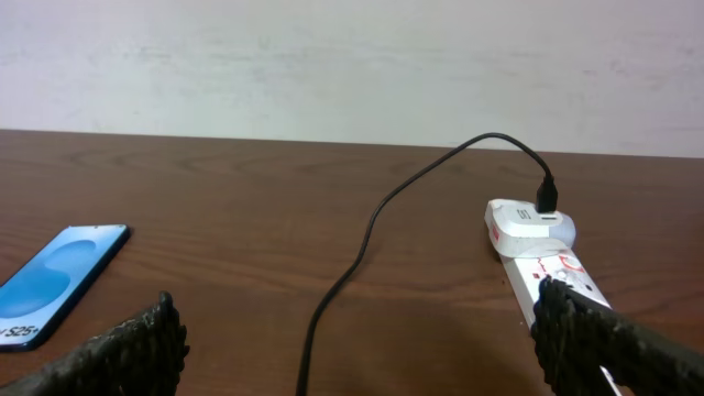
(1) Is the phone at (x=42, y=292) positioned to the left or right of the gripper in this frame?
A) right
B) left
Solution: B
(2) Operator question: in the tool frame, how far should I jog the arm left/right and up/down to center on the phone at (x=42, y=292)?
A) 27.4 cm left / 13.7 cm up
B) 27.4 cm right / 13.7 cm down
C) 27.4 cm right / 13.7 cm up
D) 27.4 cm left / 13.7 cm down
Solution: D
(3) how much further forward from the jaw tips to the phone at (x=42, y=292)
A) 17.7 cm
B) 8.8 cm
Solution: A
